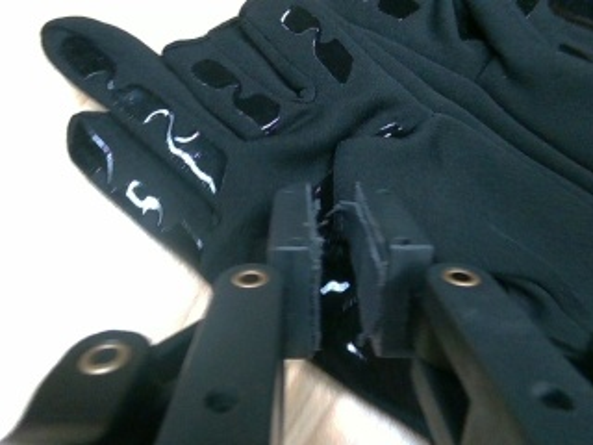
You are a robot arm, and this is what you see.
Tell me how far into the scene the spot at pixel <63, 245> sits, measured from the camera. Answer: The camera sees the spot at pixel <63, 245> at a depth of 4.7 inches.
Tell me how far into the scene the spot at pixel <78, 28> sits, measured from the camera. Answer: The camera sees the spot at pixel <78, 28> at a depth of 4.6 inches.
Tell me how far into the scene the spot at pixel <247, 271> sits, measured from the camera. Answer: The camera sees the spot at pixel <247, 271> at a depth of 3.0 inches.
Tell me how far into the scene the spot at pixel <232, 154> sits, measured from the camera. Answer: The camera sees the spot at pixel <232, 154> at a depth of 4.2 inches.
